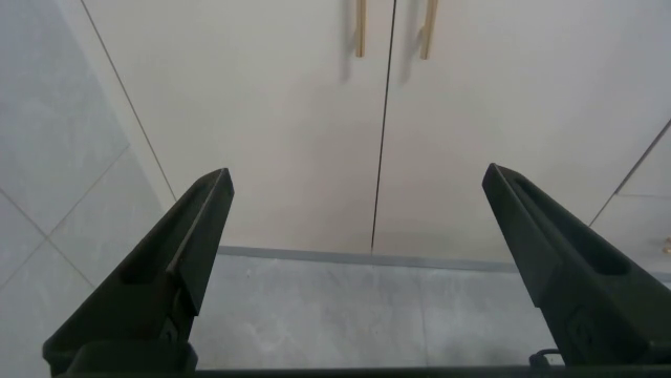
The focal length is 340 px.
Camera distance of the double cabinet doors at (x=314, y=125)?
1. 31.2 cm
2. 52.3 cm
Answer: 2.
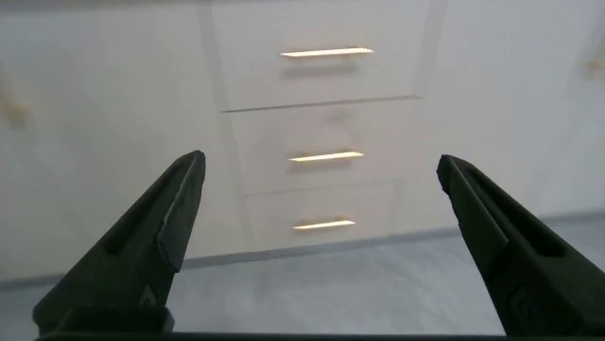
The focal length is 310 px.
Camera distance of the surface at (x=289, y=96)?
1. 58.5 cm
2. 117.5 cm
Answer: 1.
